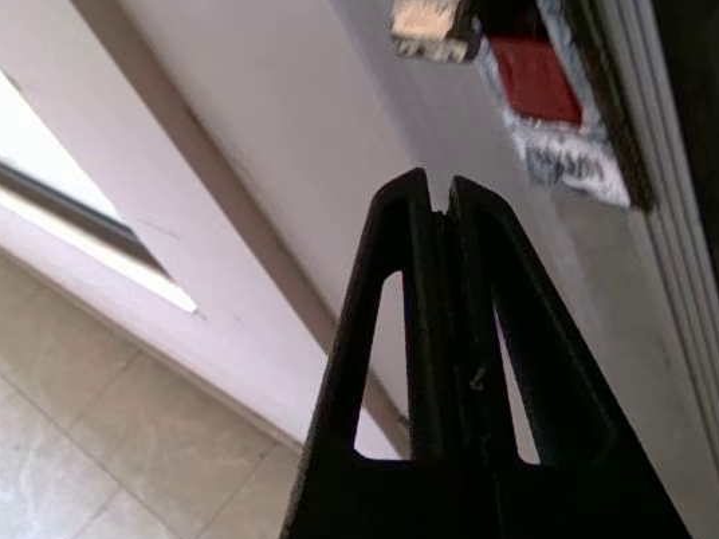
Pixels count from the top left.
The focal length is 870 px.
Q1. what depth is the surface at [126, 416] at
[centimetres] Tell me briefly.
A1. The surface at [126, 416] appears at a camera distance of 226.2 centimetres.

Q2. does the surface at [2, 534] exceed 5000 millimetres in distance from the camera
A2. no

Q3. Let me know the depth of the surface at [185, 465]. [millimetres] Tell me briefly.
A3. The z-distance from the camera to the surface at [185, 465] is 2068 millimetres.

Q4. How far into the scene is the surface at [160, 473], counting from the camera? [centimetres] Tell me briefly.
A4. The surface at [160, 473] is at a depth of 209.0 centimetres.

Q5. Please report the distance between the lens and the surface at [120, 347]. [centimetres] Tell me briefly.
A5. The surface at [120, 347] appears at a camera distance of 244.1 centimetres.

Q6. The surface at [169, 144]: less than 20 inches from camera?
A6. no

